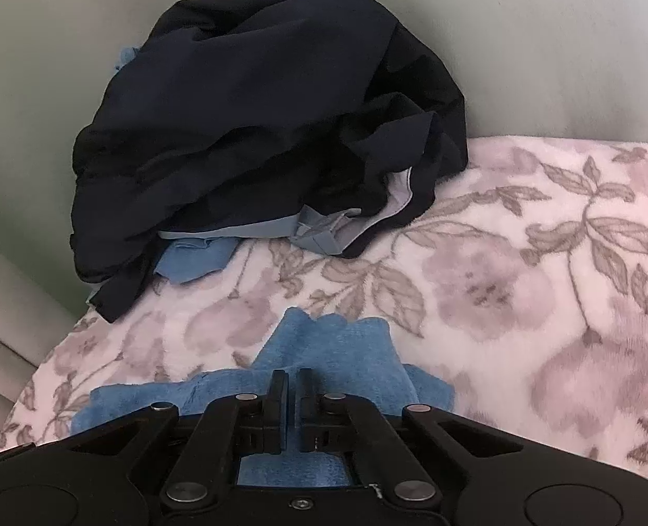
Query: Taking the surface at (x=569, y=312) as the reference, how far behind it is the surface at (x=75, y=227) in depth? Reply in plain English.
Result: 15.1 centimeters, approximately.
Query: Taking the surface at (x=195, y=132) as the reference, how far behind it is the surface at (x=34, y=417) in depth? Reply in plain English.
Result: 4.7 centimeters, approximately.
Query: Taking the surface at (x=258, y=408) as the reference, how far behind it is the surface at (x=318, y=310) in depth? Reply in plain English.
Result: 12.1 centimeters, approximately.
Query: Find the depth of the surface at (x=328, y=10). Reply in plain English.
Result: It's about 16.5 centimeters away.
